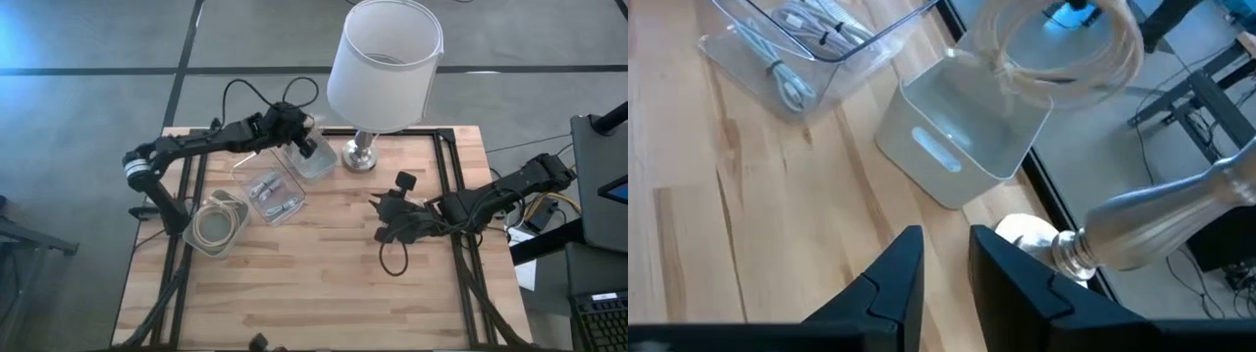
Prompt: Report the depth value at the point at (x=711, y=339).
1) 0.053m 2) 0.021m 3) 0.014m 4) 0.033m
Response: 4

Prompt: Which is closest to the camera between the point at (x=1183, y=109) and the point at (x=719, y=233)?
1) the point at (x=1183, y=109) 2) the point at (x=719, y=233)
Response: 2

Prompt: Which one is more in the foreground, the point at (x=1230, y=166) or the point at (x=1238, y=303)?
1) the point at (x=1238, y=303) 2) the point at (x=1230, y=166)
Response: 2

Prompt: Between the point at (x=1254, y=271) and the point at (x=714, y=296), which is further from where the shot was taken?
1) the point at (x=714, y=296) 2) the point at (x=1254, y=271)
Response: 2

Prompt: Distance between the point at (x=1254, y=271) and the point at (x=714, y=296) please
1) 3.142m 2) 24.431m 3) 12.332m 4) 6.224m
Response: 1

Prompt: How far are the point at (x=1183, y=109) and the point at (x=711, y=339) from each other?
1) 1.839m 2) 3.231m
Response: 2

